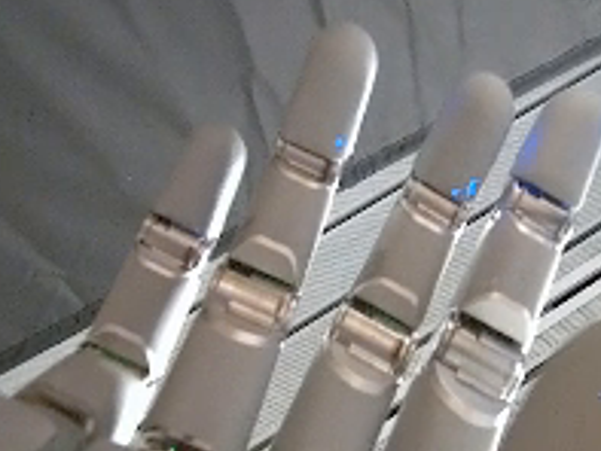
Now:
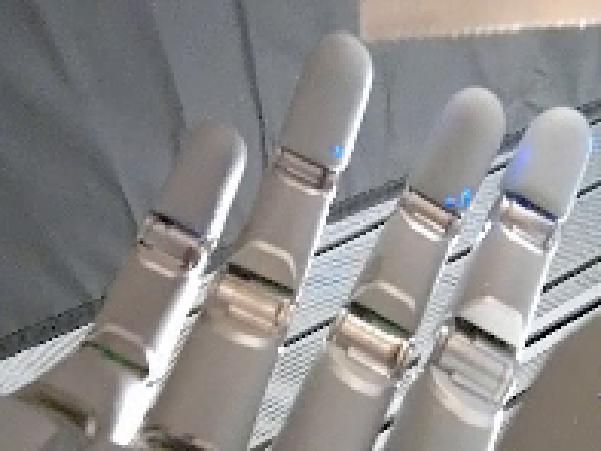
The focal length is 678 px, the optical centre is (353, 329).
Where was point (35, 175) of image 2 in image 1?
[109, 126]
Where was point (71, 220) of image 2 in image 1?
[148, 170]
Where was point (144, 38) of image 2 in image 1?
out of view
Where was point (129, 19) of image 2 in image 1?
out of view
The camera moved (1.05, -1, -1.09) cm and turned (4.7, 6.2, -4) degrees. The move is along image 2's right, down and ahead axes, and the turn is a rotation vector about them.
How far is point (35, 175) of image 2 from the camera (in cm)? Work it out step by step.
Match in image 1: (109, 126)
Lens distortion: small, but non-square pixels can throw off triangulation
Depth by eye ≈ 64.2 cm
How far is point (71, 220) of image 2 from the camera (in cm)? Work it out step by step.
Match in image 1: (148, 170)
Lens distortion: small, but non-square pixels can throw off triangulation
Depth by eye ≈ 70.1 cm
